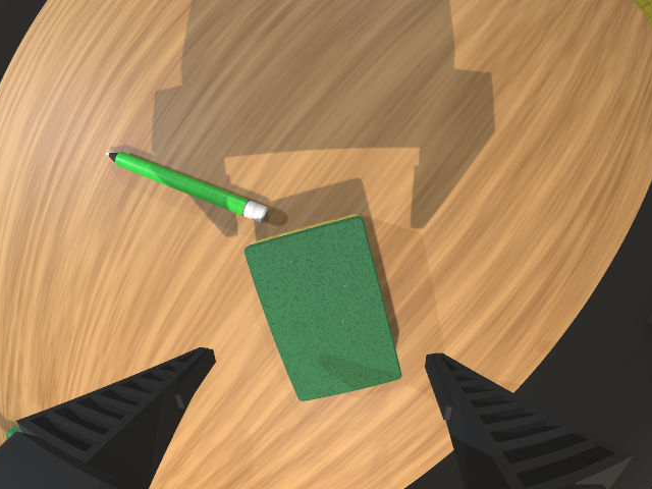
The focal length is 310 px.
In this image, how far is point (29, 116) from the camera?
0.163 metres

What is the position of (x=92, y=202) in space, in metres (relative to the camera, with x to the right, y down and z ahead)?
(-0.162, -0.029, 0.172)

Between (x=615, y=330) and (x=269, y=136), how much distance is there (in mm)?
1536

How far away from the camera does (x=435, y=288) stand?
0.172 m

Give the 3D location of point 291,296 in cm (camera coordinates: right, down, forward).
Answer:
(-1.7, 2.6, 15.0)

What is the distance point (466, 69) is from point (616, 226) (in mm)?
163

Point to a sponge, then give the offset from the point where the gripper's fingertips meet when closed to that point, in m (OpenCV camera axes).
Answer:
(325, 308), offset (0.004, -0.015, 0.034)

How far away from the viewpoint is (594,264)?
0.165 meters

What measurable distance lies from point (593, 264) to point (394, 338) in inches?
6.20

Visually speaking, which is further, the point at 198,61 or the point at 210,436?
the point at 210,436

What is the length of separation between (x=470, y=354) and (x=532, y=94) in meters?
0.174

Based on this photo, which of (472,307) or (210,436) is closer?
(472,307)

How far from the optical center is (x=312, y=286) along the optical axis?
5.86 inches

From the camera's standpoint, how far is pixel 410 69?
0.153 metres

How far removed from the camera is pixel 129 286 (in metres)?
0.179

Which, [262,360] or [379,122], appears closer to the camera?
[379,122]

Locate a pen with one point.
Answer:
(192, 186)

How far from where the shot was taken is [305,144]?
0.531 feet

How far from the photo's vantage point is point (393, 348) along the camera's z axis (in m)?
0.153
